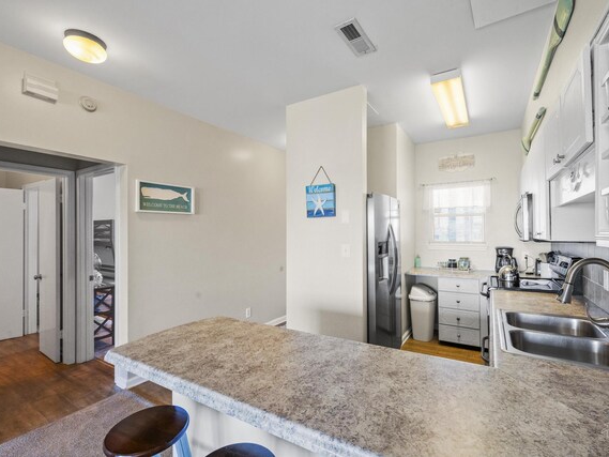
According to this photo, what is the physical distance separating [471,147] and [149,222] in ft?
13.5

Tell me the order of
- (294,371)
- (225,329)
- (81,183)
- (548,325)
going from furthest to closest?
(81,183), (548,325), (225,329), (294,371)

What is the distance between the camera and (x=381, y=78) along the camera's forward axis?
251cm

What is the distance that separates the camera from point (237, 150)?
391cm

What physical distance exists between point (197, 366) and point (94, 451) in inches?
69.9

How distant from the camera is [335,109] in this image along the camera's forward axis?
2.75m

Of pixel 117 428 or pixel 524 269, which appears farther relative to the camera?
pixel 524 269

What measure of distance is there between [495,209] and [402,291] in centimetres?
170

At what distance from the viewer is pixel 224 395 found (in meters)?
0.80

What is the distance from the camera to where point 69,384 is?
2.88m

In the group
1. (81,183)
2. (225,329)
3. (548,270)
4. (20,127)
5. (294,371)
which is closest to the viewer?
(294,371)

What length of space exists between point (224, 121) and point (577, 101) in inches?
126

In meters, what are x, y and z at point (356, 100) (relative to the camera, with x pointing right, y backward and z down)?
(0.48, -2.63, -1.16)

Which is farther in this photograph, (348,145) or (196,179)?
(196,179)

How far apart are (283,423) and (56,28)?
2617 mm

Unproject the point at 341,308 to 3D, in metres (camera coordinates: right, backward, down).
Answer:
(0.35, -2.70, 0.73)

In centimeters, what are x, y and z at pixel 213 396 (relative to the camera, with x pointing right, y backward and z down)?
(-24, -82, 46)

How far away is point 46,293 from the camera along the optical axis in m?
3.52

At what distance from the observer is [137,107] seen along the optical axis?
287cm

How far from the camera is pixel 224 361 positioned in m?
1.02

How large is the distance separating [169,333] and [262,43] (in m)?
1.93

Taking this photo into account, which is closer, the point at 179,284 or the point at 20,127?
the point at 20,127

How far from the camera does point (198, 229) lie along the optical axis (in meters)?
3.43
